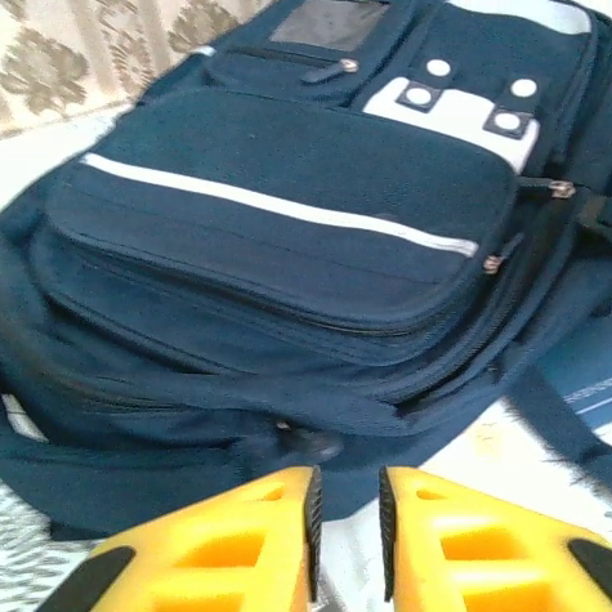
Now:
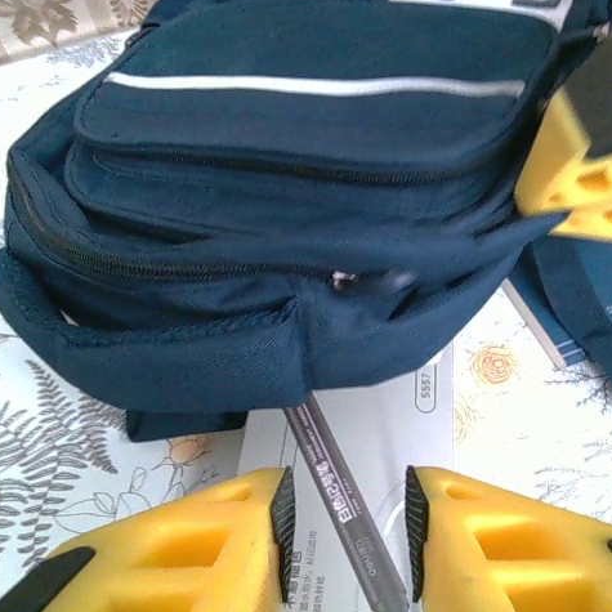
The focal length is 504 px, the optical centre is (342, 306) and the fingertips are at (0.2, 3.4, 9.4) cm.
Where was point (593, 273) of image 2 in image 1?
[579, 351]
